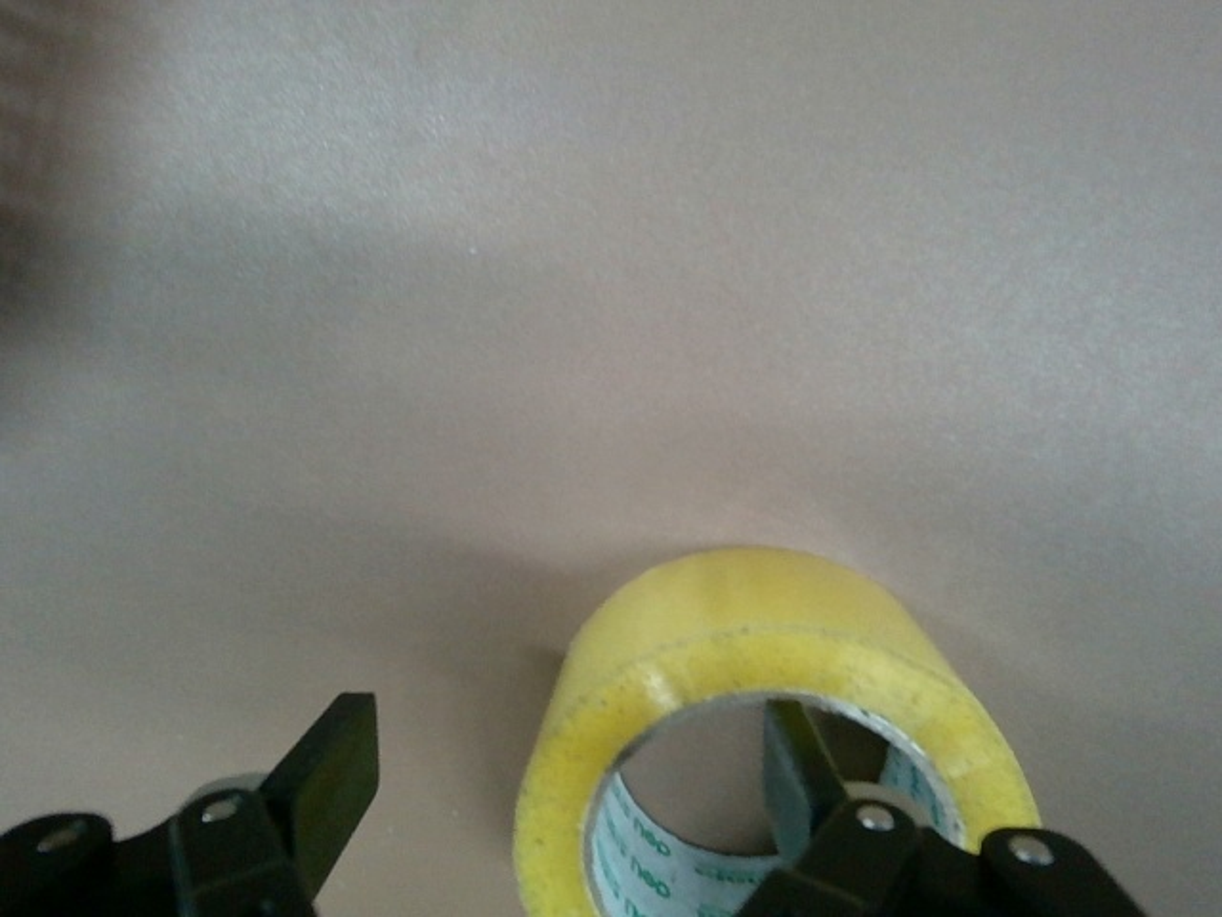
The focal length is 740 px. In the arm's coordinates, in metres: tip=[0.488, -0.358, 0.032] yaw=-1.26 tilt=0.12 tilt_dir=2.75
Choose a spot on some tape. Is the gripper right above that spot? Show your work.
Tape: at (736, 625)
Where the gripper would land: (570, 746)
Gap right in the image ≈ 0.034 m
Gap up in the image ≈ 0.035 m
Image right, in the arm's axes = (cos(yaw), sin(yaw)) = (cos(-1.26), sin(-1.26)) = (0.306, -0.952)
Image up, in the arm's axes = (-sin(yaw), cos(yaw)) = (0.952, 0.306)
Move = gap right · image right + gap up · image up = 0.034 · (0.306, -0.952) + 0.035 · (0.952, 0.306) = (0.044, -0.022) m
New position = tip + move = (0.488, -0.358) + (0.044, -0.022) = (0.532, -0.380) m
Distance to move = √(0.044² + (-0.022)²) = 0.049 m
Lined up (within 0.02 m)? 0.049 ≥ 0.02, so no
